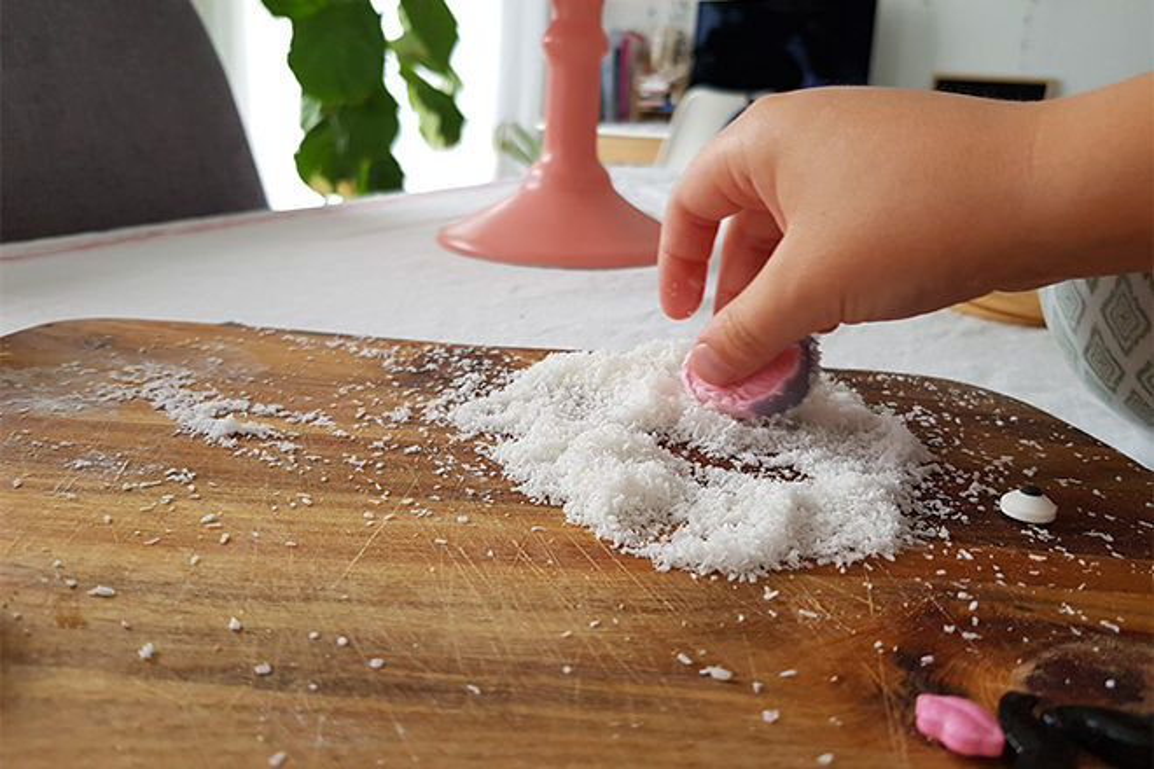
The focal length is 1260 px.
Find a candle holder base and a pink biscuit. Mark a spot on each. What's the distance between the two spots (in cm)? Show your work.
Candle holder base: pixel (558, 226), depth ≈ 59.8 cm
Pink biscuit: pixel (763, 385), depth ≈ 39.5 cm
Offset in the image plane ≈ 10.1 cm
Depth offset = 59.8 - 39.5 = 20.3 cm
Distance = √(offset in the image plane² + depth offset²) = √(10.1² + 20.3²) = 22.7 cm
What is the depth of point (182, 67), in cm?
68.8
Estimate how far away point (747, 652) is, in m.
0.299
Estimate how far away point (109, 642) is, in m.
0.292
